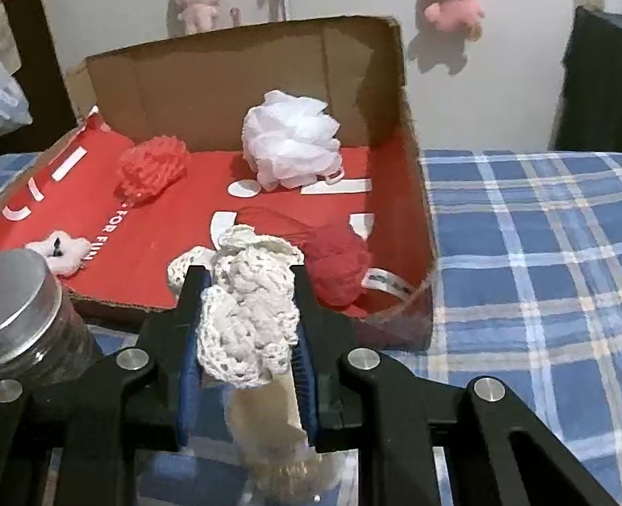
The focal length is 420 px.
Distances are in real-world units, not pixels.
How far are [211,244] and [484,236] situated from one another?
0.219m

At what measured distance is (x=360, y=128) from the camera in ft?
1.377

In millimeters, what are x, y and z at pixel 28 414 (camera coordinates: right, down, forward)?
(-51, 34, 62)

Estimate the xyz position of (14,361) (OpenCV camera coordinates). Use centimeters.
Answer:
(-10.0, 4.3, 11.6)

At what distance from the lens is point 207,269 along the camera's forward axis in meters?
0.125

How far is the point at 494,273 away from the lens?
28.0cm

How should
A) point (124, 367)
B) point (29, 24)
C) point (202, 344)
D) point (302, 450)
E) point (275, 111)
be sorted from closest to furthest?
point (124, 367) < point (202, 344) < point (302, 450) < point (275, 111) < point (29, 24)

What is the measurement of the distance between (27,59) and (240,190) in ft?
4.317

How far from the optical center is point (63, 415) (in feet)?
0.212

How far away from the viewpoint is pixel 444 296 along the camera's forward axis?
27.3 cm

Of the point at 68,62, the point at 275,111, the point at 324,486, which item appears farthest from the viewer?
the point at 68,62

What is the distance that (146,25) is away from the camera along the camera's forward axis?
116.1 cm

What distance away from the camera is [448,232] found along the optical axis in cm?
32.1

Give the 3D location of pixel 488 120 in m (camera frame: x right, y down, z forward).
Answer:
(0.596, -0.400, 1.232)

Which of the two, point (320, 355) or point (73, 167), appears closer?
point (320, 355)

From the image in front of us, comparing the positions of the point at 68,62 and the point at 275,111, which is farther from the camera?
the point at 68,62

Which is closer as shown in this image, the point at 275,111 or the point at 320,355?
the point at 320,355

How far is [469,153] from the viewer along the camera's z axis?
0.409 metres

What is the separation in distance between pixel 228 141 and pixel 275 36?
0.134 meters

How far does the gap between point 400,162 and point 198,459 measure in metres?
0.286

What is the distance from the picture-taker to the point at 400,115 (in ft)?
1.274

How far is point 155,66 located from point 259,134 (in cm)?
15.9

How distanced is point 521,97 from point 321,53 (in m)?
1.076
